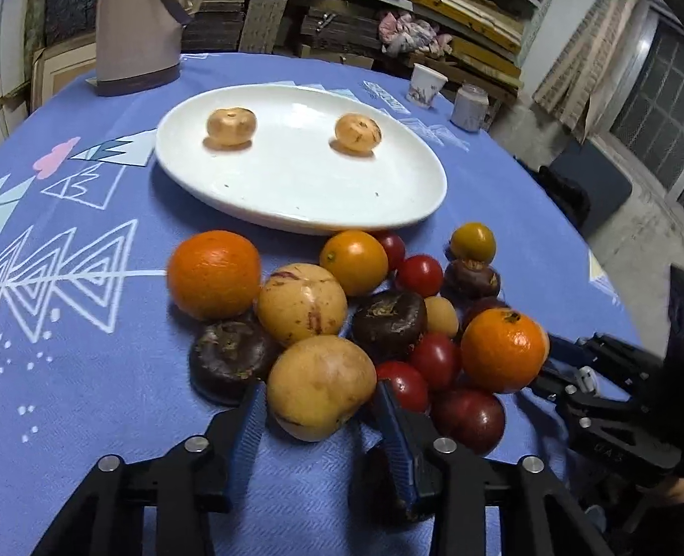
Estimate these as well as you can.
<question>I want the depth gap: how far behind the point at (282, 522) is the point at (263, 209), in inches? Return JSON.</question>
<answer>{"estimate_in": 2.5}</answer>
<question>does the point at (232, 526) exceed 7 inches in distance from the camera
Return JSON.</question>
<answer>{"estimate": false}</answer>
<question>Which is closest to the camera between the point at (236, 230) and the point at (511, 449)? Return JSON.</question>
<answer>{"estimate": "point at (511, 449)"}</answer>
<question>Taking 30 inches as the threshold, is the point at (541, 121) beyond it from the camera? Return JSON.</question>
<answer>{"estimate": true}</answer>
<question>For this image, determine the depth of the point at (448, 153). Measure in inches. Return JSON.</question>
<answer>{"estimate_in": 15.7}</answer>
